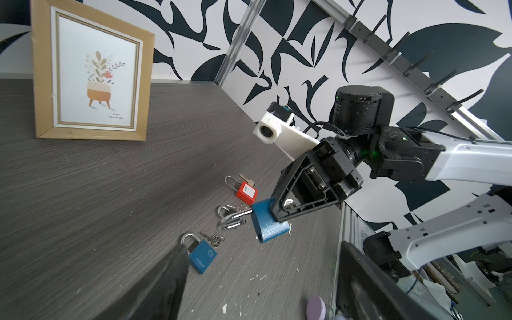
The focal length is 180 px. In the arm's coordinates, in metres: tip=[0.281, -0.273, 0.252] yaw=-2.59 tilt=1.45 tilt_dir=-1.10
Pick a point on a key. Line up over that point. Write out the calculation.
Key: pixel (212, 239)
Spot straight below the gripper: below the picture
Offset right in the picture ≈ 0.038 m
Offset up in the picture ≈ 0.138 m
Picture right, in the arm's axes = (cos(yaw), sin(yaw)) = (cos(-2.59), sin(-2.59)) = (-0.852, -0.524)
Picture up, in the arm's axes = (-sin(yaw), cos(yaw)) = (0.524, -0.852)
Move = offset right * picture right + offset up * picture up = 0.038 * (-0.852, -0.524) + 0.138 * (0.524, -0.852) = (0.040, -0.137) m
New position = tip + move = (0.281, -0.273) + (0.040, -0.137) = (0.321, -0.410) m
Distance to move = sqrt(0.040^2 + (-0.137)^2) = 0.143 m
Lined up to begin with (within 0.02 m)? 0.143 >= 0.02, so no
